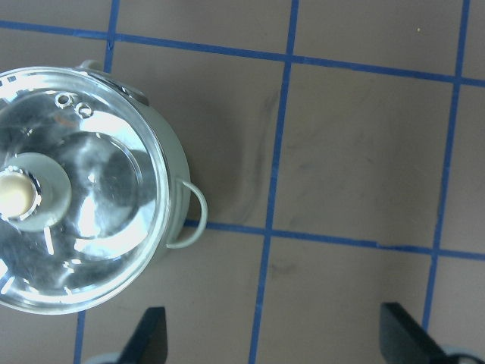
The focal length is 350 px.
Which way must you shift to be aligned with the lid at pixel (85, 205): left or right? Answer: left
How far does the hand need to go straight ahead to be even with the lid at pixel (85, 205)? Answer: around 0.216 metres
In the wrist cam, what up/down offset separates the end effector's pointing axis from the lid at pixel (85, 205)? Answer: 0.014 metres up
